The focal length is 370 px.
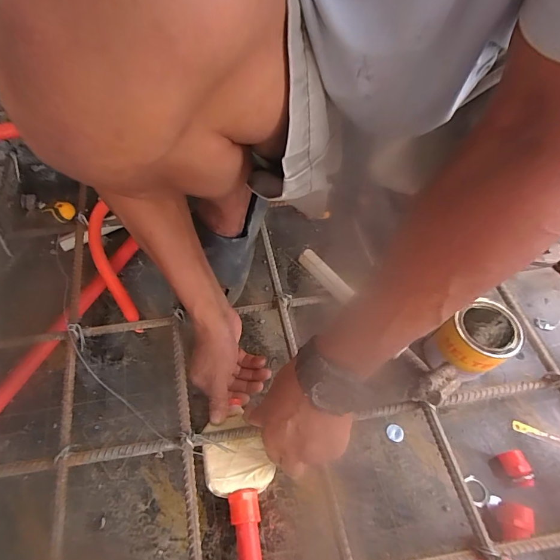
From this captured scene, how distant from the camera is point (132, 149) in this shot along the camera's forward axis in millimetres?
157

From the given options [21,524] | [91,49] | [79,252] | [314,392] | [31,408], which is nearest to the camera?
[91,49]

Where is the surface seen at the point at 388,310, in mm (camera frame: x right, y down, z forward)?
(83, 25, 309)

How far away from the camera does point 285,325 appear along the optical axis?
506 mm

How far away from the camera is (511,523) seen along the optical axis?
45.9 cm

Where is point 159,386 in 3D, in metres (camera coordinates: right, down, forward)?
(-0.175, 0.154, 0.511)

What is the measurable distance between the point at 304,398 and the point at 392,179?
0.305 metres

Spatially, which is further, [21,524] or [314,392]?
[21,524]

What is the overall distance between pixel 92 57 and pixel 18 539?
51.3 centimetres

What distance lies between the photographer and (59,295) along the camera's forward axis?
2.241ft

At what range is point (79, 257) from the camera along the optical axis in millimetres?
524

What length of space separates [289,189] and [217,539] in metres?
0.408

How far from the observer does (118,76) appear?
13.0cm

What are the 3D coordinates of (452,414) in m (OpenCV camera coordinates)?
(0.236, 0.190, 0.550)

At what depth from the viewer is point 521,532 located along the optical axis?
1.479 feet

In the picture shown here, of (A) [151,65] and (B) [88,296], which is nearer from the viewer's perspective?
(A) [151,65]

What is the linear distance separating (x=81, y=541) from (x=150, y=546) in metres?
0.082

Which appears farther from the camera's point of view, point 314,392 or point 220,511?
point 220,511

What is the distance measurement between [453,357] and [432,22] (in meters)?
0.416

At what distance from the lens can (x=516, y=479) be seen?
49.0 centimetres

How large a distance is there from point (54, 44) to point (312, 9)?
0.411 ft

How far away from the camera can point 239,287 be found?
58.5 centimetres

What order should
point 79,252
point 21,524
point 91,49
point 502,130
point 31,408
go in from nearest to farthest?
point 91,49, point 502,130, point 21,524, point 31,408, point 79,252
